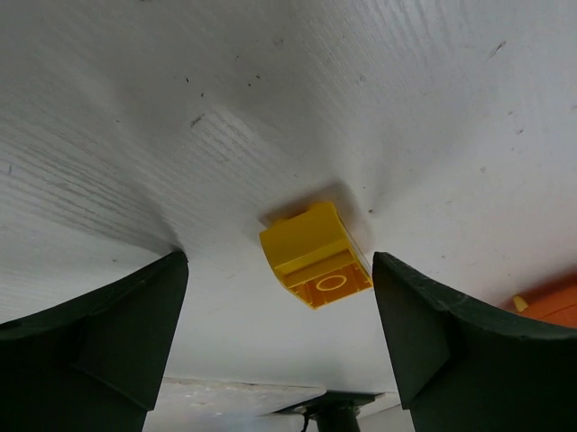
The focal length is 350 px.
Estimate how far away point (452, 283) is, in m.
0.243
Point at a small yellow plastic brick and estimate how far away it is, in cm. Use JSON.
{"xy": [315, 256], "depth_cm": 13.5}
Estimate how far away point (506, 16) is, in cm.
9.1
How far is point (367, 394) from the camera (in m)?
0.580
